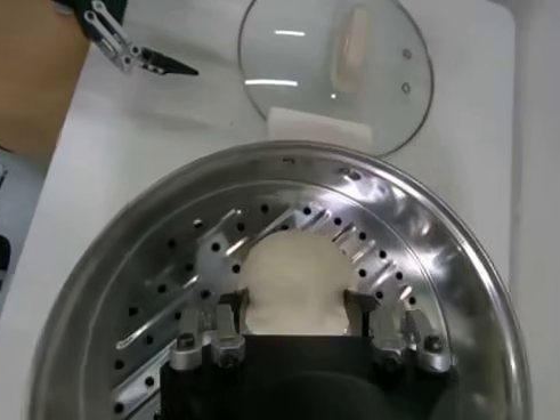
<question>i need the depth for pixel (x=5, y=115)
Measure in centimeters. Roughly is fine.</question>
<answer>114</answer>
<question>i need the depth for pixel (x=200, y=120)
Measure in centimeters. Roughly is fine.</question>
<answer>46</answer>
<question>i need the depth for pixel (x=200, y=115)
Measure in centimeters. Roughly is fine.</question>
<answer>46</answer>
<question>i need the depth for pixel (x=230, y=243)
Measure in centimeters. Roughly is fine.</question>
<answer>29</answer>
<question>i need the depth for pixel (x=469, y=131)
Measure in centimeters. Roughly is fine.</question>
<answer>55</answer>
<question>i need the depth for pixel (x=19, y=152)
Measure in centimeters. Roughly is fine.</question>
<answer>112</answer>
